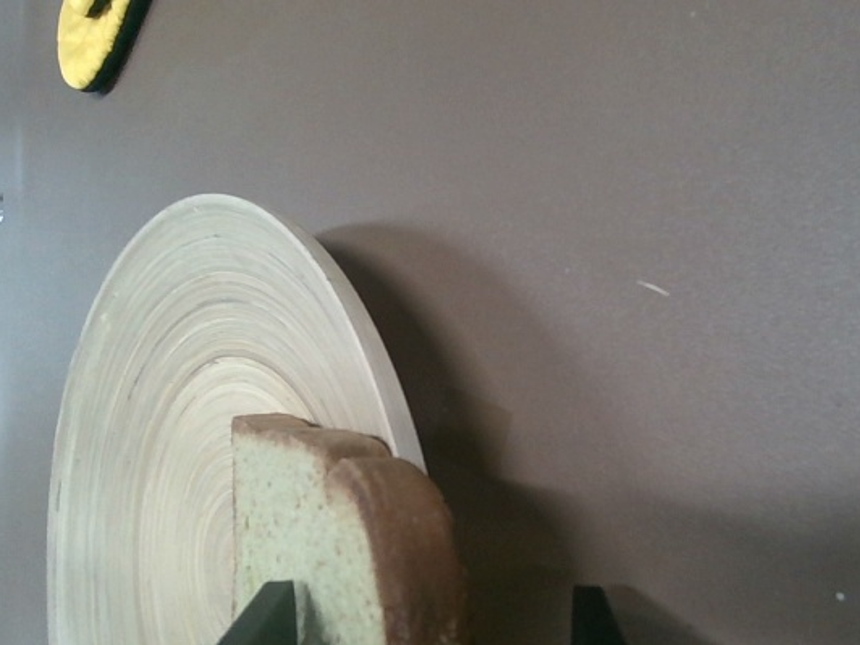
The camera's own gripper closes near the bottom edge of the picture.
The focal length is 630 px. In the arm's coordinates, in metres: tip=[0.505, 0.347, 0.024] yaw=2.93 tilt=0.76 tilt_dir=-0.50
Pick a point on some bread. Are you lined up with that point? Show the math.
Bread: at (340, 518)
Spot straight below the gripper: (438, 618)
Offset right in the image ≈ 0.011 m (as if seen from straight overhead; perspective puts the point's pixel left of the landing spot)
Offset up in the image ≈ 0.030 m
Image right, in the arm's axes = (cos(yaw), sin(yaw)) = (cos(2.93), sin(2.93)) = (-0.978, 0.210)
Image up, in the arm's axes = (-sin(yaw), cos(yaw)) = (-0.210, -0.978)
Move = offset right · image right + offset up · image up = 0.011 · (-0.978, 0.210) + 0.030 · (-0.210, -0.978) = (-0.017, -0.027) m
New position = tip + move = (0.505, 0.347) + (-0.017, -0.027) = (0.488, 0.320) m
Distance to move = √((-0.017)² + (-0.027)²) = 0.032 m
Lined up (within 0.02 m)? 0.032 ≥ 0.02, so no
